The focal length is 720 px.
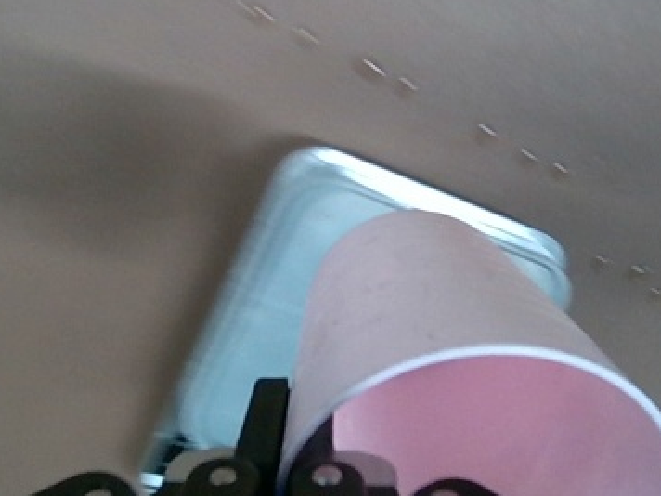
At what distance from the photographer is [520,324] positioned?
0.429 ft

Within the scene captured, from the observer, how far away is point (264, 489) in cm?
13.0

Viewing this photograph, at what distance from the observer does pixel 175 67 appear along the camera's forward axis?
0.965 feet

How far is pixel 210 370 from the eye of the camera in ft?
1.073

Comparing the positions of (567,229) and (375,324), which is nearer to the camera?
(375,324)

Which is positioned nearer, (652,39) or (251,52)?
(251,52)

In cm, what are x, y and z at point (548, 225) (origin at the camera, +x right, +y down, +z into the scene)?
(10.8, -1.1, 35.7)

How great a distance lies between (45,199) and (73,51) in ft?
0.220

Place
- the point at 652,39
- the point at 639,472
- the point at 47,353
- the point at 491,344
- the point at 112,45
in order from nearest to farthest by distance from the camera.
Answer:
1. the point at 491,344
2. the point at 639,472
3. the point at 112,45
4. the point at 652,39
5. the point at 47,353

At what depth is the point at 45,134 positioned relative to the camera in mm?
299

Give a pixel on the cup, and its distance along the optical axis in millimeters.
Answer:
(481,402), 202 millimeters

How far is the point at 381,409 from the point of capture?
206mm

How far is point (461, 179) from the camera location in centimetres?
33.8

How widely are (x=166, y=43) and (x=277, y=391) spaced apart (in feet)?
0.599

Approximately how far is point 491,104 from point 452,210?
0.169 ft

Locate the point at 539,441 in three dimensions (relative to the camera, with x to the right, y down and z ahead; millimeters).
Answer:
(52, 47, 182)

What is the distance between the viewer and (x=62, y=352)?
0.347 meters

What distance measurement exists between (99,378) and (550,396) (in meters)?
0.242
